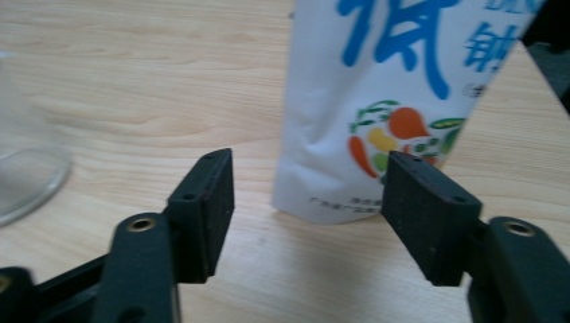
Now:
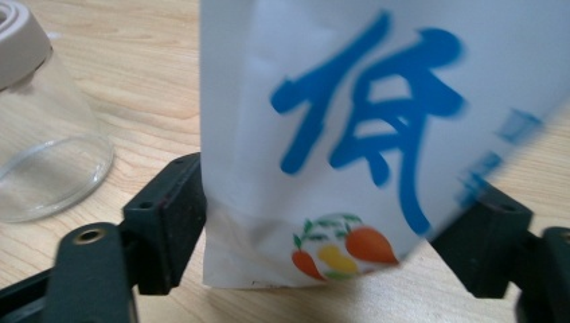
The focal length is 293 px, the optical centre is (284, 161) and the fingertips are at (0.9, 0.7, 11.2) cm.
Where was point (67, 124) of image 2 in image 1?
[20, 138]
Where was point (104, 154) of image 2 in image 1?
[59, 162]
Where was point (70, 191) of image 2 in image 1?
[26, 199]
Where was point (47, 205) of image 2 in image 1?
[4, 213]
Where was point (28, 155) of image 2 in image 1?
out of view
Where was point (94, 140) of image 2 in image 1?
[49, 150]
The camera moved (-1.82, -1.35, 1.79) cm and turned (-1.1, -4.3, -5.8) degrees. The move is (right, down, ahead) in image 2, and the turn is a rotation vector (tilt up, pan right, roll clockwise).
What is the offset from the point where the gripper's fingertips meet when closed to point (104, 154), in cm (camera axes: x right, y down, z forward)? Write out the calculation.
Match in image 1: (59, 162)
Lens distortion: small
Without the rotation = (59, 162) rotated by (1.1, 4.3, 5.8) degrees = (93, 136)
Shift in y = 136 - 154 = -18 px
Pixels from centre = 136 - 161 = -25 px
Depth = (focal length · move down - pixels from centre · move ahead) / shift = (293 · (-1.35) - (-25) · 1.79) / (-18) = (-395.55 - (-44.75)) / (-18) = -350.8 / (-18) = 19.5 cm
Right of the camera = (x - centre x) · depth / focal length = (104 - 284) · 19.5 / 293 = -12.0 cm
Down from the camera = (y - centre y) · depth / focal length = (154 - 161) · 19.5 / 293 = -0.5 cm
Offset = (right, down, depth) - fingertips = (-12.0, -0.5, 19.5) - (0.9, 0.7, 11.2) = (-12.9, -1.2, 8.3) cm
If I closed now, would that point be between the fingertips? no
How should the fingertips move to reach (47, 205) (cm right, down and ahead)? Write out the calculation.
Match in image 1: (4, 213)
Lens distortion: small
Without the rotation = (4, 213) rotated by (1.1, 4.3, 5.8) degrees = (41, 179)
Shift in y = 179 - 205 = -26 px
Pixels from centre = 179 - 161 = 18 px
Depth = (focal length · move down - pixels from centre · move ahead) / shift = (293 · (-1.35) - 18 · 1.79) / (-26) = (-395.55 - 32.22) / (-26) = -427.77 / (-26) = 16.5 cm
Right of the camera ≈ -13.5 cm
Down from the camera ≈ 2.5 cm
Offset = (right, down, depth) - fingertips = (-13.5, 2.5, 16.5) - (0.9, 0.7, 11.2) = (-14.4, 1.8, 5.3) cm
If I closed now, would that point be between the fingertips? no
